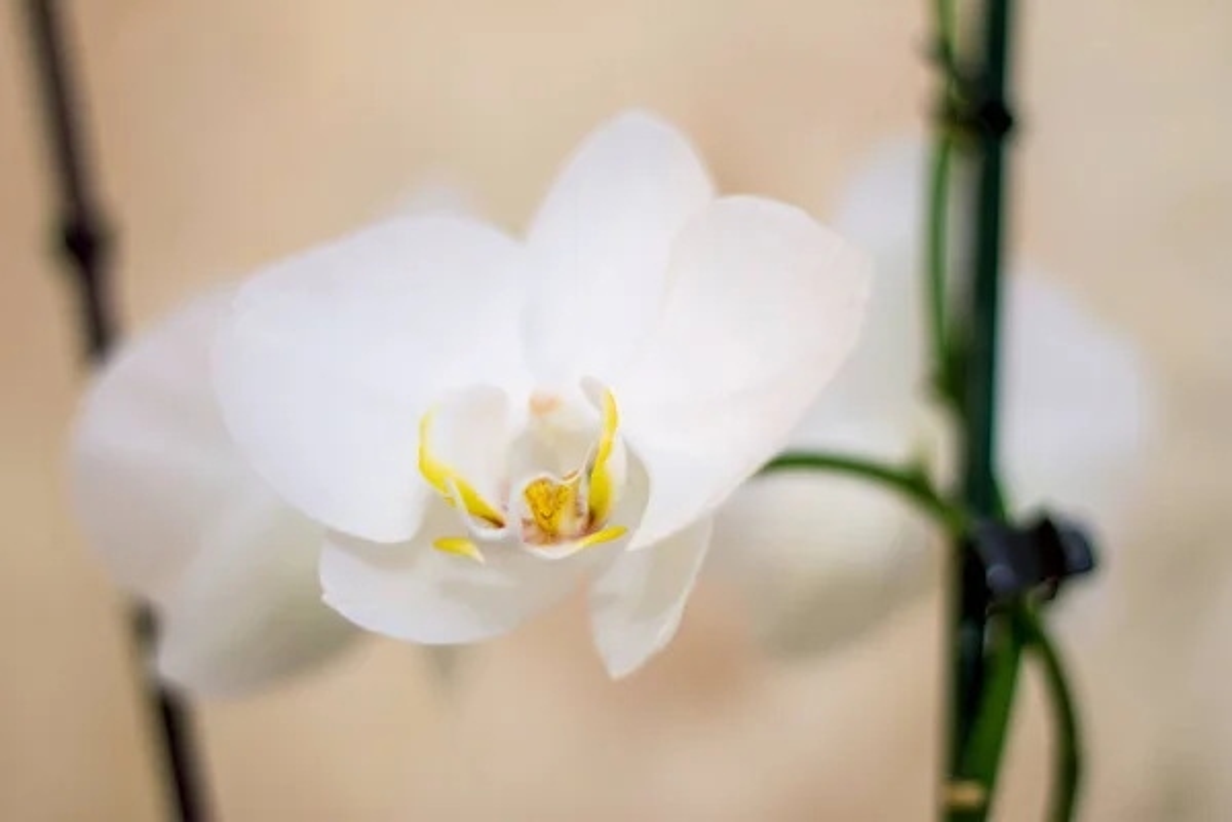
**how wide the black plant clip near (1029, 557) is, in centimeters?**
1.1

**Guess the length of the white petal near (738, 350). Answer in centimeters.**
5.0

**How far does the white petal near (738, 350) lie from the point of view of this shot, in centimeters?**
29.1

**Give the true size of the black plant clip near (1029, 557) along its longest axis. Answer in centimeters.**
1.9

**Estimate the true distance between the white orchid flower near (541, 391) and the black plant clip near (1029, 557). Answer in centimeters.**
8.0

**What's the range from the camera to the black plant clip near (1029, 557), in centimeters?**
31.9

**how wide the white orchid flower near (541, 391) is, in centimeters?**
8.7

